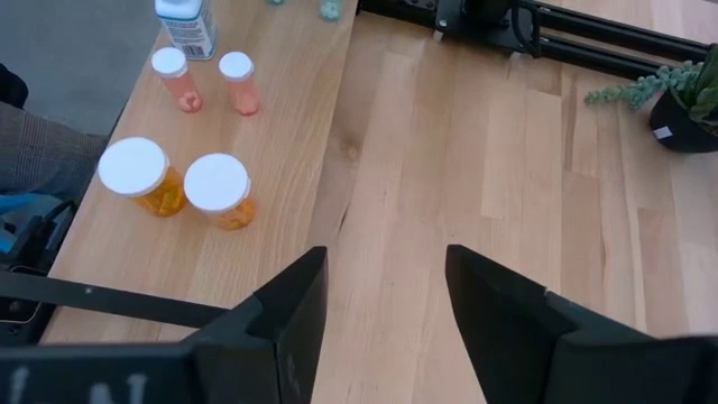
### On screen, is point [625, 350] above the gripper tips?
No.

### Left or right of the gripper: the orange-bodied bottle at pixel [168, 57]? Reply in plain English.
Easy: left.

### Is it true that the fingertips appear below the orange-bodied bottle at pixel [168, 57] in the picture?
Yes.

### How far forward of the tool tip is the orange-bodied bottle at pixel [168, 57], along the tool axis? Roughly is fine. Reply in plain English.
Something like 223 millimeters.

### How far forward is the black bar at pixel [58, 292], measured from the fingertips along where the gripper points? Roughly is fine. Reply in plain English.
The black bar at pixel [58, 292]: 43 millimeters.

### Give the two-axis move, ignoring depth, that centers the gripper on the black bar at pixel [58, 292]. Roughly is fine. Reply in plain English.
Correction is 149 millimeters to the left and 43 millimeters down.

